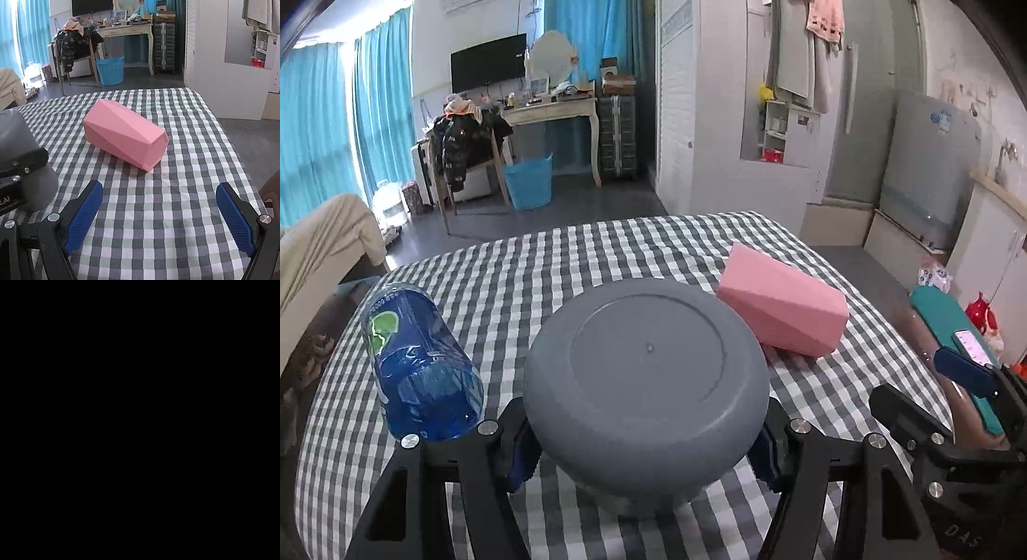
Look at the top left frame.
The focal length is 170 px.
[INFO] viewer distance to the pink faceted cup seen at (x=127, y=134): 7.3 in
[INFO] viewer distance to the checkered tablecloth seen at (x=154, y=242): 5.3 in
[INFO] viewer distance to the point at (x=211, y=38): 34.4 in
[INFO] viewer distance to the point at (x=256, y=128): 42.9 in
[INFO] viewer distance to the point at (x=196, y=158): 8.3 in
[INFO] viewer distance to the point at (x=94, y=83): 83.9 in
